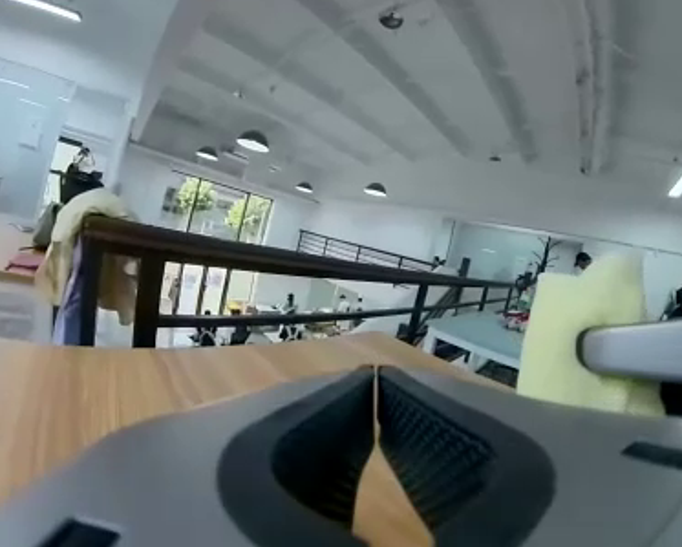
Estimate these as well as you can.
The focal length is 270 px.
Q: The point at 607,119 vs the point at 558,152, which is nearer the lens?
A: The point at 607,119
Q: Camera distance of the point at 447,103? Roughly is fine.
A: 3.5 m
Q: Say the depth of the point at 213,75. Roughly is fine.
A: 3.7 m
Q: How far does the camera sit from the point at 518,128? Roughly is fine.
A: 3.4 m
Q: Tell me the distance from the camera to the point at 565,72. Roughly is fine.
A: 1.9 m
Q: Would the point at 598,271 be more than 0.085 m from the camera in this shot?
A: Yes
